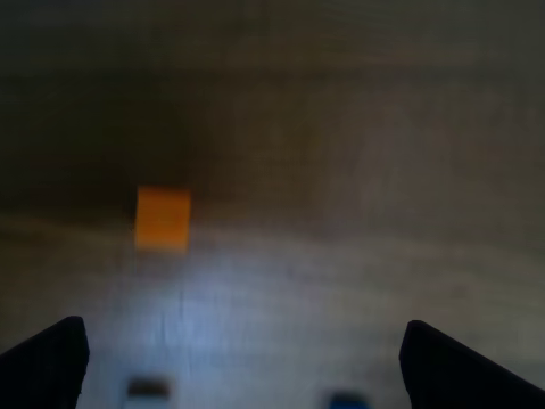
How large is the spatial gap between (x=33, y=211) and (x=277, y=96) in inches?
5.98

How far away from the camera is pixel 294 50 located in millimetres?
221

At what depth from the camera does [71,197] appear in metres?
0.194

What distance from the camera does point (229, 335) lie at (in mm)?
216

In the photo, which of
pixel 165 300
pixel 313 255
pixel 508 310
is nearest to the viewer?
pixel 165 300

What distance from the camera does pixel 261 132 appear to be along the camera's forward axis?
0.715ft

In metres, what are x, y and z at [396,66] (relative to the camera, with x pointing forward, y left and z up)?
(0.236, -0.077, 0.086)

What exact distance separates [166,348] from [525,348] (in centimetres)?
24.1

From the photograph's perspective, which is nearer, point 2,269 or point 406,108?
point 2,269

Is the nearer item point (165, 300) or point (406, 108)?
point (165, 300)

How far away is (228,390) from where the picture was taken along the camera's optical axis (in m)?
0.218

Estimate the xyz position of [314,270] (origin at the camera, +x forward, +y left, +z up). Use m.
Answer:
(0.228, -0.025, -0.040)

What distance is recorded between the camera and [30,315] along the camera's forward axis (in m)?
0.190

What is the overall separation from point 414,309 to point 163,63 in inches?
8.51

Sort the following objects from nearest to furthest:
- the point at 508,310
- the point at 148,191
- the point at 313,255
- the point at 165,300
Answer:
1. the point at 148,191
2. the point at 165,300
3. the point at 313,255
4. the point at 508,310

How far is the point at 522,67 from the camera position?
256 millimetres

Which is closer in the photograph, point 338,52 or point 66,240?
point 66,240

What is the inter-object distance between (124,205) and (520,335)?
0.900 ft

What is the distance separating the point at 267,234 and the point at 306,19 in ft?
0.426

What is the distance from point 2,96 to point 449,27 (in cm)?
26.9

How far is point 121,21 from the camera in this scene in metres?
0.198

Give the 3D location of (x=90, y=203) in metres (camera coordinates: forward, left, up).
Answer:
(0.196, 0.101, 0.001)

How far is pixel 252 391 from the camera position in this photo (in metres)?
0.221
